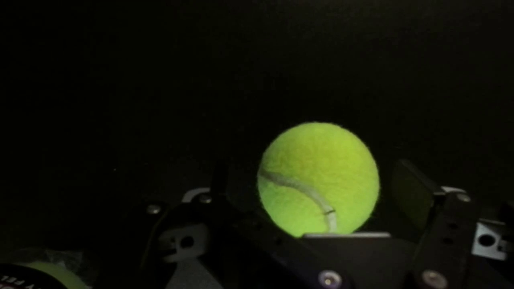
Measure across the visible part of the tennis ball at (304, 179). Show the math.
True size ≈ 6.6 cm
Endpoints: (257, 182), (378, 175)
Size in the image = sqrt((378 - 257)^2 + (182 - 175)^2) = 121 px
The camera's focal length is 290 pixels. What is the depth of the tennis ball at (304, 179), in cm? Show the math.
Distance from the camera = focal length * true size / size in the image = 290 * 6.6 / 121 = 15.8 cm
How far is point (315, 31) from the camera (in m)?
0.210
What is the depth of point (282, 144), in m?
0.166
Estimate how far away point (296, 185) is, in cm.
15.5
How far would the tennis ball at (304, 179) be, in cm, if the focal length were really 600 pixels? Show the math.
Distance from the camera = focal length * true size / size in the image = 600 * 6.6 / 121 = 32.7 cm
